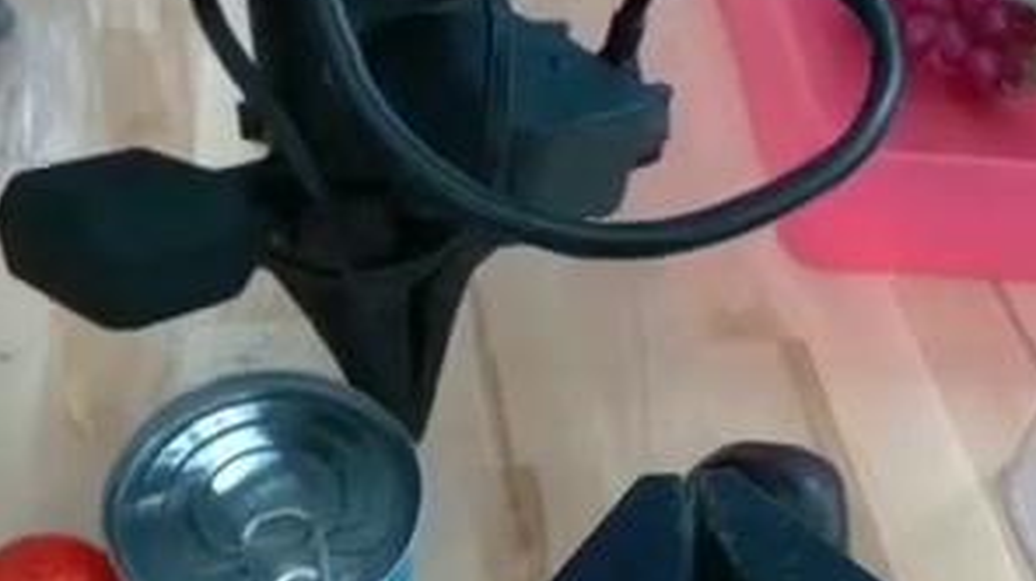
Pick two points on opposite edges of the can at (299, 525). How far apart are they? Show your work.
Actual size ≈ 8.1 cm
Endpoints: (103, 525), (414, 525)
Size in pixels = 414 - 103 = 311 px
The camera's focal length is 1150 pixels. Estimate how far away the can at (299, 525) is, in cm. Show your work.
Distance = focal length · actual size / size in pixels = 1150 · 8.1 / 311 = 30.0 cm
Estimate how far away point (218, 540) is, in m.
0.304
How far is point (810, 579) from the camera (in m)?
0.081
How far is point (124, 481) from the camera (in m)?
0.308
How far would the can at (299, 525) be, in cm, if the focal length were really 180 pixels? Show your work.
Distance = focal length · actual size / size in pixels = 180 · 8.1 / 311 = 4.7 cm
